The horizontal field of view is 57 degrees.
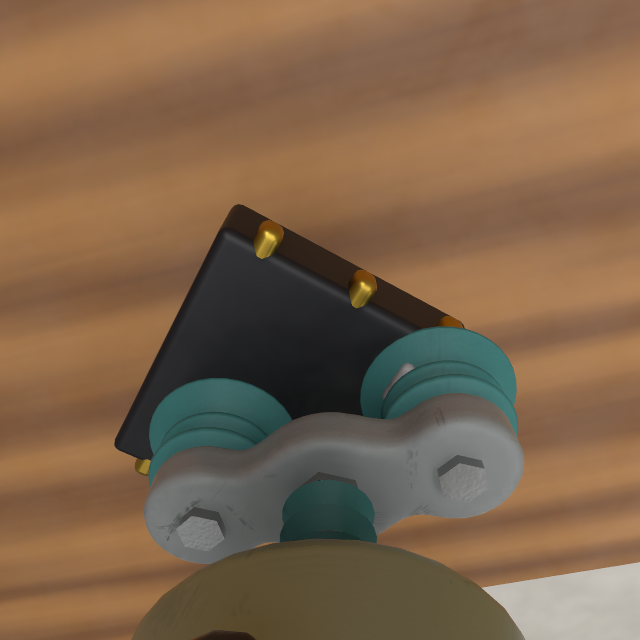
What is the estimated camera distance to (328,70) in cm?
19.6

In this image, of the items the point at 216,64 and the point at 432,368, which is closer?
the point at 432,368

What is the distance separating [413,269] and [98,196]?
0.119 meters

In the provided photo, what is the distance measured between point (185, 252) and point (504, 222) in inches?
4.68

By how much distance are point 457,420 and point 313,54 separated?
0.142m

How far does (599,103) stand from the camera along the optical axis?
198 mm

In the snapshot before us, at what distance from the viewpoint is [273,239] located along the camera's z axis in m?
0.111

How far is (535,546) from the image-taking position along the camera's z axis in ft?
0.939

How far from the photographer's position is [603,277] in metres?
0.225

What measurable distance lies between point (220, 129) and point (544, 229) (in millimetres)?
122

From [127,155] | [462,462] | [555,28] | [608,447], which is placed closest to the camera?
[462,462]

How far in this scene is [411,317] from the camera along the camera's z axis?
0.123 metres

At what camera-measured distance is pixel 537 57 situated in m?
0.192

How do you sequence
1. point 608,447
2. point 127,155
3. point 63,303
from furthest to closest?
point 608,447, point 63,303, point 127,155

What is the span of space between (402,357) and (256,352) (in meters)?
0.030

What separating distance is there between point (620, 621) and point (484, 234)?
171.6 centimetres

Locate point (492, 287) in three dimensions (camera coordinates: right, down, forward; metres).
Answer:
(0.066, -0.012, 0.228)

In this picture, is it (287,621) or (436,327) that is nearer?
(287,621)

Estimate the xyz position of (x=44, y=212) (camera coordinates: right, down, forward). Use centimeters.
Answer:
(-10.2, -4.0, 21.9)

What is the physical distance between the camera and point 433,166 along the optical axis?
0.684ft

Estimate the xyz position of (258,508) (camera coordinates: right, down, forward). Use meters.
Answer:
(-0.011, 0.034, 0.108)

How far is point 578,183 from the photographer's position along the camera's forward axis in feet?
0.689
